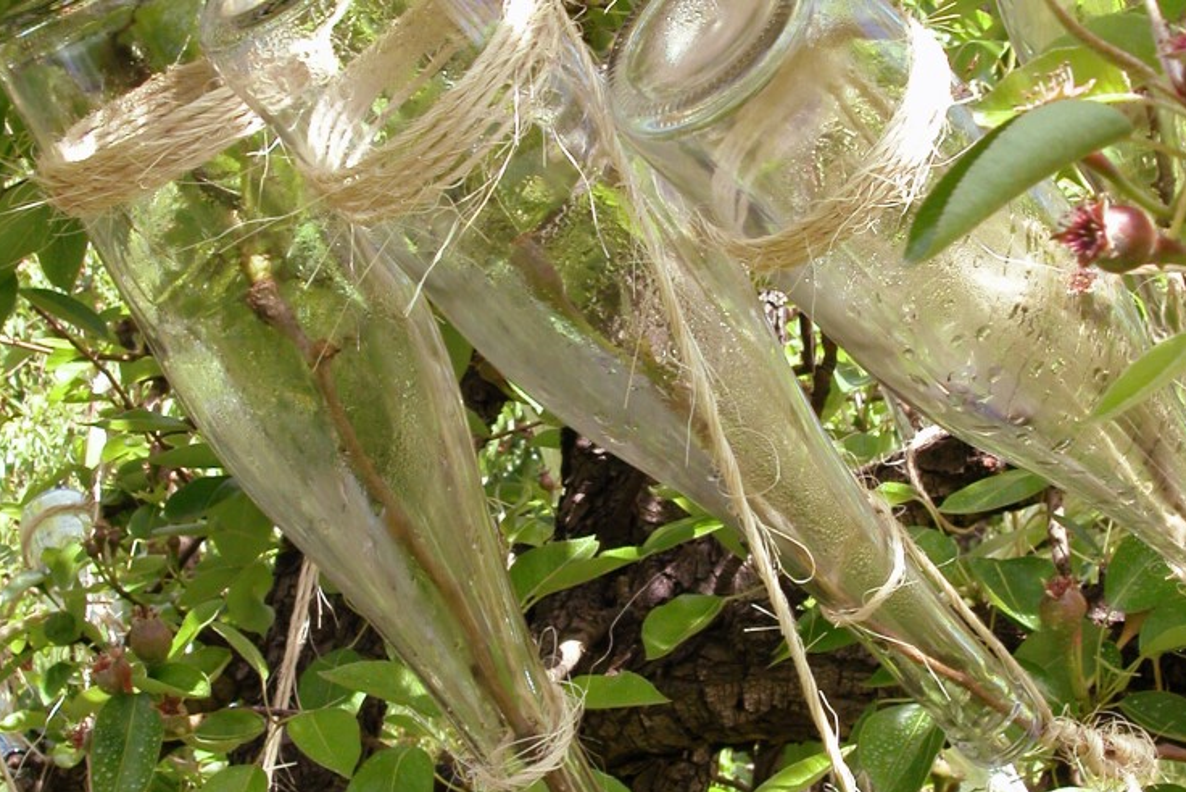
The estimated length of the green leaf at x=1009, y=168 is 65 mm.
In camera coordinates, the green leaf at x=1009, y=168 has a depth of 632 mm.
